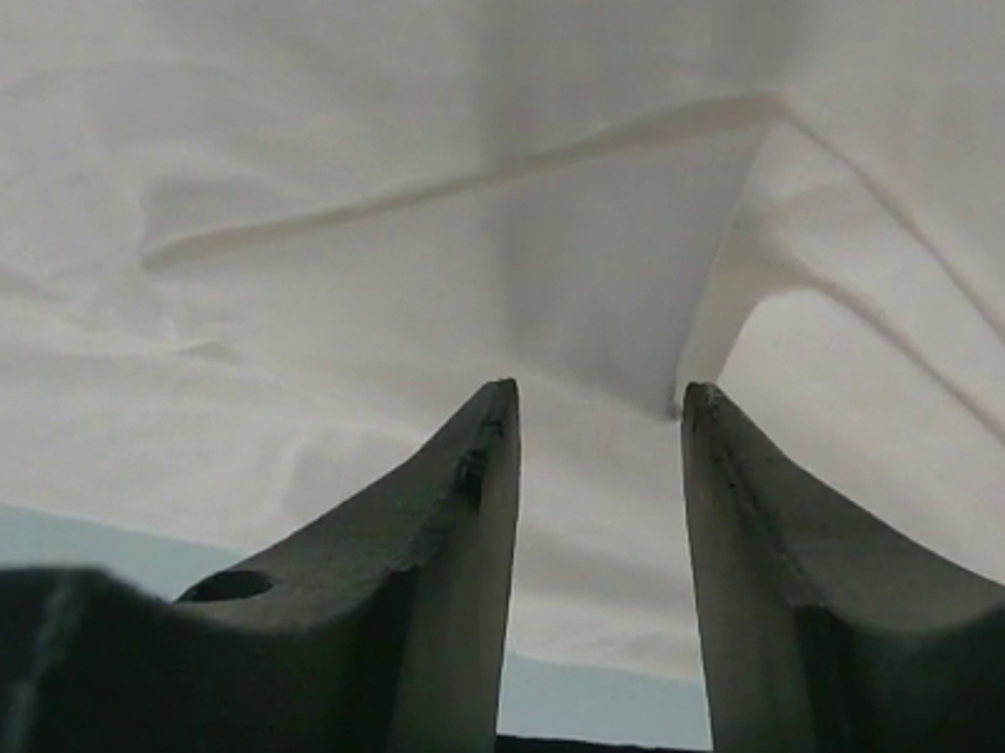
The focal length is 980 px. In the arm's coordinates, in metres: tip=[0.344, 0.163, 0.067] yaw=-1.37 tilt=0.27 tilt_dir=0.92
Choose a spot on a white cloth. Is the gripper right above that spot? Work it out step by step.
White cloth: pixel (305, 58)
Spot straight below the gripper: (631, 274)
Error right in the image ≈ -0.046 m
Error up in the image ≈ 0.044 m
Image right, in the arm's axes = (cos(yaw), sin(yaw)) = (cos(-1.37), sin(-1.37)) = (0.199, -0.980)
Image up, in the arm's axes = (-sin(yaw), cos(yaw)) = (0.980, 0.199)
Move = error right × image right + error up × image up = -0.046 × (0.199, -0.980) + 0.044 × (0.980, 0.199) = (0.034, 0.054) m
New position = tip + move = (0.344, 0.163) + (0.034, 0.054) = (0.378, 0.217) m
Distance to move = √(0.034² + 0.054²) = 0.064 m
Lined up (within 0.02 m)? 0.064 ≥ 0.02, so no
